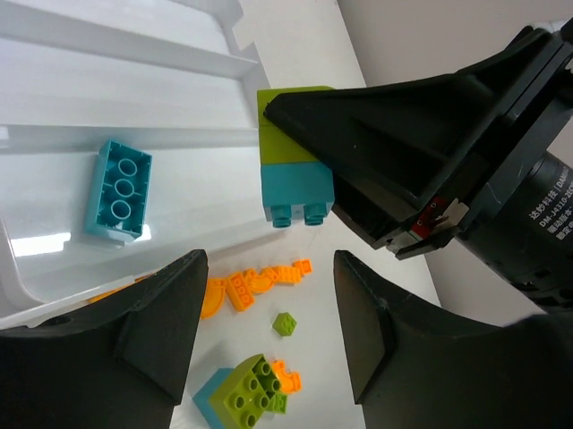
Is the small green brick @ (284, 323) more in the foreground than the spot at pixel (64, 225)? nope
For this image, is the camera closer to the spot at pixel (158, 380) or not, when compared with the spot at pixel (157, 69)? yep
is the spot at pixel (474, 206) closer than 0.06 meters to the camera nope
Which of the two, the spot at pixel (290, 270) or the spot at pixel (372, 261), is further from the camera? the spot at pixel (372, 261)
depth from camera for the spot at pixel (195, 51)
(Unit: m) 0.321 meters
